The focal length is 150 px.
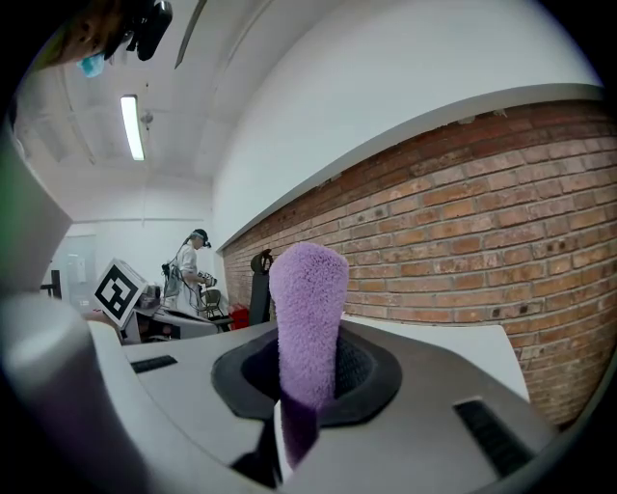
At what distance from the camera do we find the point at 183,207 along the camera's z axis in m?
2.56

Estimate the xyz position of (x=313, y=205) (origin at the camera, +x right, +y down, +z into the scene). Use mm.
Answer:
(18, -235, 819)

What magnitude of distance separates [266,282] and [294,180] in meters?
0.59

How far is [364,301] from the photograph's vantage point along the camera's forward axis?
0.61 meters

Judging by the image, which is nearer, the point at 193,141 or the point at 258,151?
the point at 258,151

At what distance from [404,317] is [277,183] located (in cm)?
94.6

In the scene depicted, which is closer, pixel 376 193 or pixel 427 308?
pixel 427 308

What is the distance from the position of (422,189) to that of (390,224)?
0.17 meters

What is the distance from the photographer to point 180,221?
2.50 m

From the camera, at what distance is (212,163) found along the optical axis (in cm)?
241.0

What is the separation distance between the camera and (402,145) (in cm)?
45.1

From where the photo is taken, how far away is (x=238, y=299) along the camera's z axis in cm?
210.2

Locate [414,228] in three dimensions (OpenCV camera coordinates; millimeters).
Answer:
(373, -64, 460)

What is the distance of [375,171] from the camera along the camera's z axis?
548 mm

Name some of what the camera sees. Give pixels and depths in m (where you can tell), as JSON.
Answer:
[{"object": "person", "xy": [193, 260]}, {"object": "cloth", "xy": [308, 299], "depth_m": 0.067}]

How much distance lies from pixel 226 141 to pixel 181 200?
5.659 ft

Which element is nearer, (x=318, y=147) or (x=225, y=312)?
(x=318, y=147)

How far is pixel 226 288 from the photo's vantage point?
2766 millimetres
